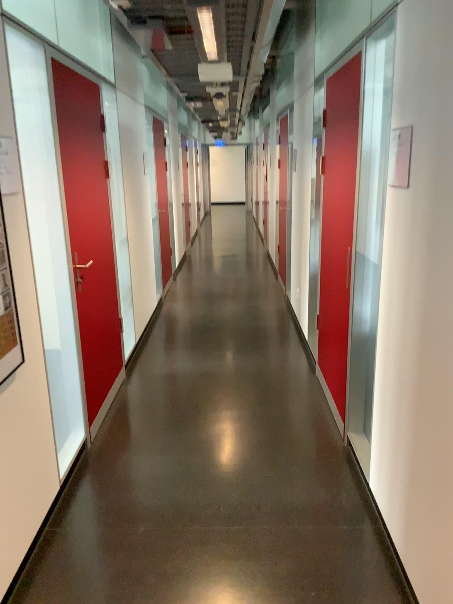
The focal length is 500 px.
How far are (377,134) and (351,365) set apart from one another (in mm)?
1236

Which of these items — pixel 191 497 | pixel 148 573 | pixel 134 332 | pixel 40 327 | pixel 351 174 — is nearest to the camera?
pixel 148 573

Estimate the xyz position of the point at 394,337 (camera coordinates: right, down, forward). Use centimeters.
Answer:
(66, 16, 196)

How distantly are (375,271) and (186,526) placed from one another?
149 cm

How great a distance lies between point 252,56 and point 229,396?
2745 mm

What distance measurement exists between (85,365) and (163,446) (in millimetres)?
653

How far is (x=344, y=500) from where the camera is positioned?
7.95 ft

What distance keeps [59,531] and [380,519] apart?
1.44 metres

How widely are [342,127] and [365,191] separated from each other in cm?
45

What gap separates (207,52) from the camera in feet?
9.04

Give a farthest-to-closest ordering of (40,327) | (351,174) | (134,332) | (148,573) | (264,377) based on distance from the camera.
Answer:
(134,332), (264,377), (351,174), (40,327), (148,573)

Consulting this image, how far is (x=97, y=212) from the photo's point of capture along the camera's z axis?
320 centimetres

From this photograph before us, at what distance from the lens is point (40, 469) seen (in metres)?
2.20

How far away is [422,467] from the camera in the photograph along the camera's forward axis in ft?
5.52

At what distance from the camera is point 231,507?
2.40 m

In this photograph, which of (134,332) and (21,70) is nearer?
(21,70)

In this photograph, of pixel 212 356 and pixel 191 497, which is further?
pixel 212 356

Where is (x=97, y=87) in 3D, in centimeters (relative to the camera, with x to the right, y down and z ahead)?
(-83, -134, 322)

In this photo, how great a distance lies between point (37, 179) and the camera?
2336 millimetres

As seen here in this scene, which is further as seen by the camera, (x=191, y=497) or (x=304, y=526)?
(x=191, y=497)

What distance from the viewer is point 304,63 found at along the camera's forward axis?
13.1 feet

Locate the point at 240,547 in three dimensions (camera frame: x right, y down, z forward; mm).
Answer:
(64, 1072, 2131)

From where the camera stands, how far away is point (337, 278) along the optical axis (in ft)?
9.97
